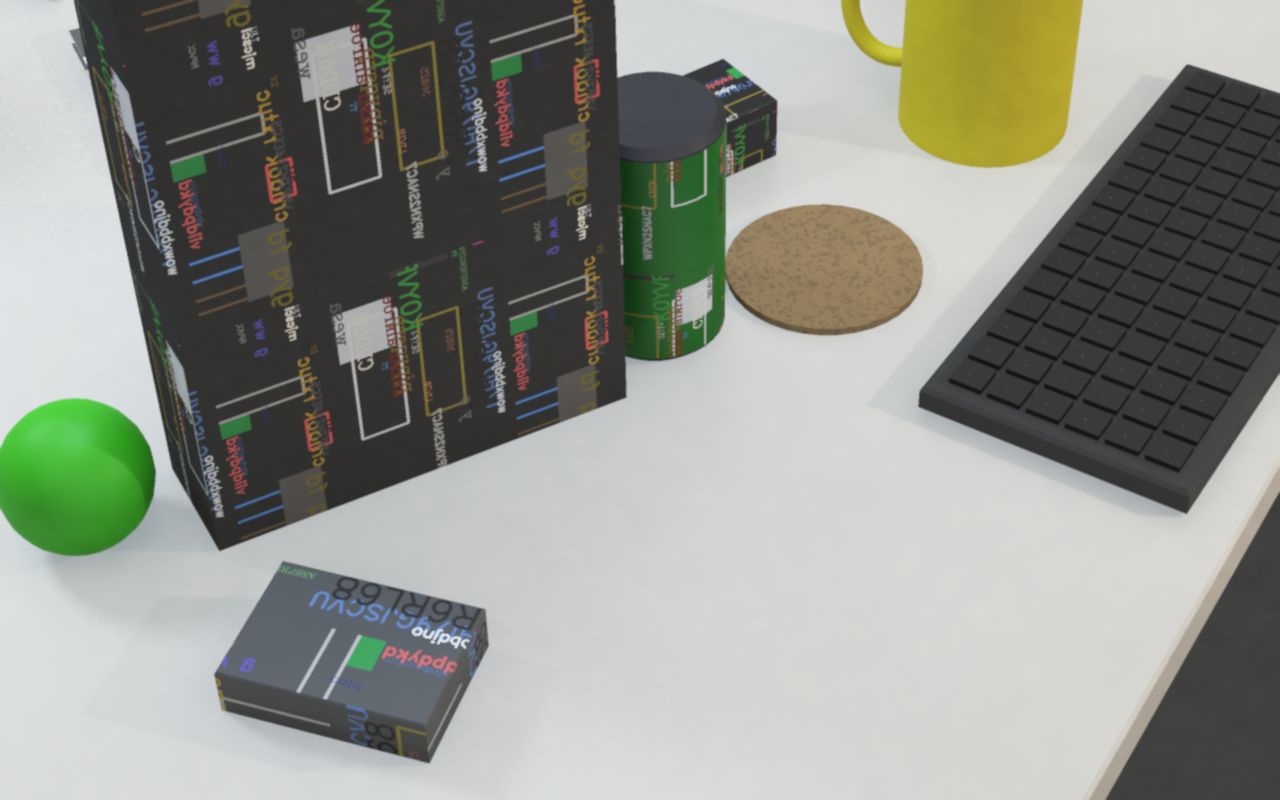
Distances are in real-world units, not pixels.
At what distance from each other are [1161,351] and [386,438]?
1.158 feet

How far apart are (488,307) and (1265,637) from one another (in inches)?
50.31

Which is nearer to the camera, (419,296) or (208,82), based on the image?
(208,82)

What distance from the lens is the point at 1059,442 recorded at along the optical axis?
1035mm

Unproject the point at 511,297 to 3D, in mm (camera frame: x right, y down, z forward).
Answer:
(-55, -44, 1006)

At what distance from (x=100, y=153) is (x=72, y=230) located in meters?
0.064

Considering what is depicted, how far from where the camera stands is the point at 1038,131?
119.7 cm

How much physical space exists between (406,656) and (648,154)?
24.2 cm

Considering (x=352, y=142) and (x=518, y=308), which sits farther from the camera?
(x=518, y=308)

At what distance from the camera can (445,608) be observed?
0.955 meters

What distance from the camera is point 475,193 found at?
0.961m

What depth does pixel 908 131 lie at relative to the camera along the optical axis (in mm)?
1222

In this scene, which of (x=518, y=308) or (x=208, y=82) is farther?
(x=518, y=308)

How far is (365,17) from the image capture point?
88.3cm

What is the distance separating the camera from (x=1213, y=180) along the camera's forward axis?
1166 mm

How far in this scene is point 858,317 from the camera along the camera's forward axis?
1.114 meters

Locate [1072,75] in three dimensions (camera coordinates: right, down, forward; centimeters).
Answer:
(22.0, -16.5, 120.1)
